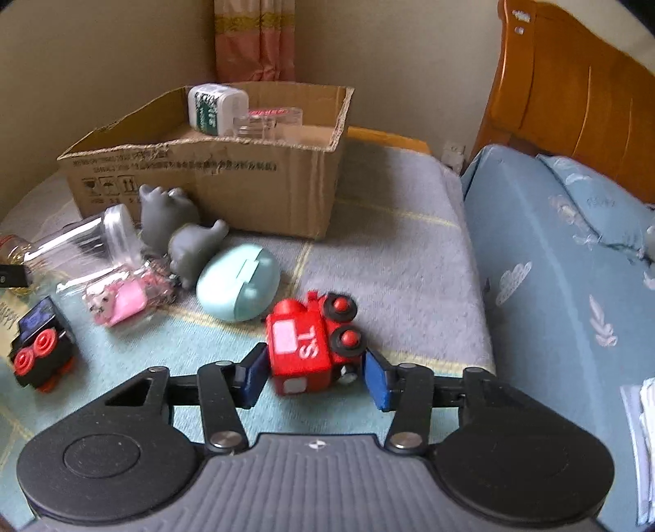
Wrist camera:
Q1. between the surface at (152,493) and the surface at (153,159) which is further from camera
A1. It would be the surface at (153,159).

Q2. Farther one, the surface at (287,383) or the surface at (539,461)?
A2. The surface at (287,383), I'd say.

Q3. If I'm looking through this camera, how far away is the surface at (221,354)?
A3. 0.169 meters.

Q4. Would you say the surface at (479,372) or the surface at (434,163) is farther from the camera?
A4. The surface at (434,163) is further away.

